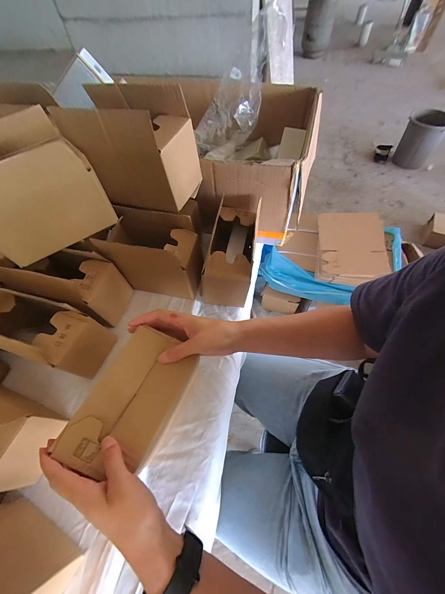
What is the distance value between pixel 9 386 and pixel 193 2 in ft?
3.424

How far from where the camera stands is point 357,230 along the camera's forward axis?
2.741ft

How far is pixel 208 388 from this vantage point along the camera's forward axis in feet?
1.514

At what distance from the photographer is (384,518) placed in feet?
0.637

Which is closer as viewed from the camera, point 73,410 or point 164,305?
point 73,410

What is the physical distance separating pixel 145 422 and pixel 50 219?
0.342 m

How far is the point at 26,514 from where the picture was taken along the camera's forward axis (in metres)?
0.349

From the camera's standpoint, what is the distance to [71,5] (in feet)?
2.386

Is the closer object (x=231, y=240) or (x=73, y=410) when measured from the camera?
(x=73, y=410)

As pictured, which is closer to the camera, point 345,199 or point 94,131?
point 94,131

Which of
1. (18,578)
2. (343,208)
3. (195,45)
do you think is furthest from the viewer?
(343,208)

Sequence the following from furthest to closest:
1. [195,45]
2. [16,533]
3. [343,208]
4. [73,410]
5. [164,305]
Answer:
[343,208] > [195,45] > [164,305] > [73,410] > [16,533]

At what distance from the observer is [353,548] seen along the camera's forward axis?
0.318 metres

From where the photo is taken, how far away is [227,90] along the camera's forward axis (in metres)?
0.460

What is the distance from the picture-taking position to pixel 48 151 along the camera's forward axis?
304 millimetres

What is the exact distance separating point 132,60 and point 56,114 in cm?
68.7

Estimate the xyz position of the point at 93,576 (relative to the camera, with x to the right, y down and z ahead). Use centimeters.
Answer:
(-17.9, 38.8, 33.7)

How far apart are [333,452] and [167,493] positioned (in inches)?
10.37

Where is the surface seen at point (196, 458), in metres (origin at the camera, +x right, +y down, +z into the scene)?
(-0.044, 0.268, 0.404)

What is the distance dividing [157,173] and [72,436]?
38.2 centimetres

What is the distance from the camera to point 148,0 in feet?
2.190

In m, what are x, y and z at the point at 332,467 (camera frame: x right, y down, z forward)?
(0.155, 0.239, 0.340)

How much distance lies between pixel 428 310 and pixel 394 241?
0.834m
